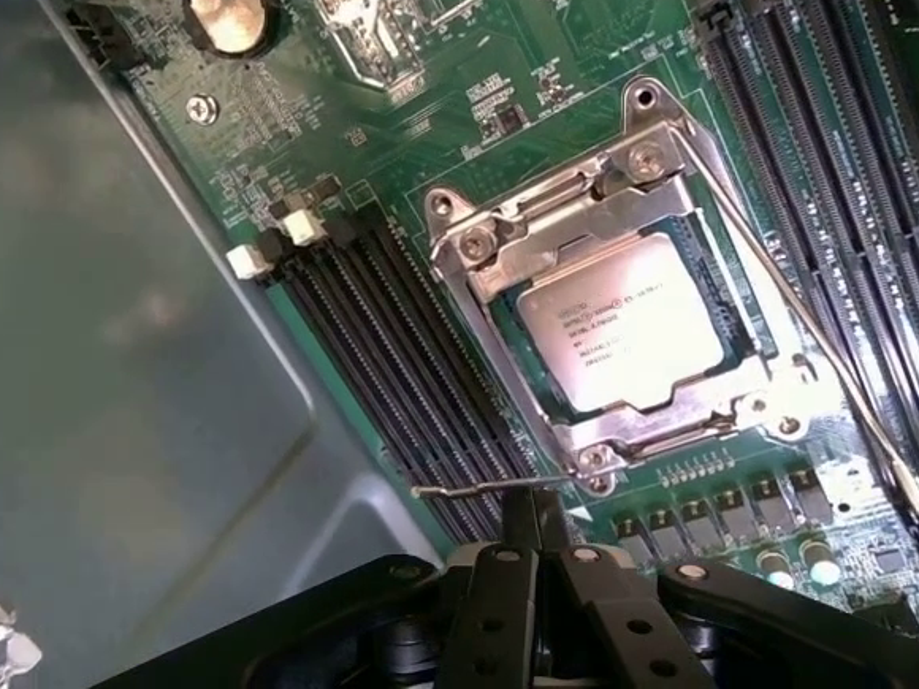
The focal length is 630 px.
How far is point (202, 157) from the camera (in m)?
0.174
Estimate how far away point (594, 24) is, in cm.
14.1
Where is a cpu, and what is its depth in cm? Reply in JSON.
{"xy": [625, 320], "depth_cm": 15.8}
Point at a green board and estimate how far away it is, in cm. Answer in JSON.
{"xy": [319, 127], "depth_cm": 16.4}
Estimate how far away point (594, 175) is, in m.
0.148
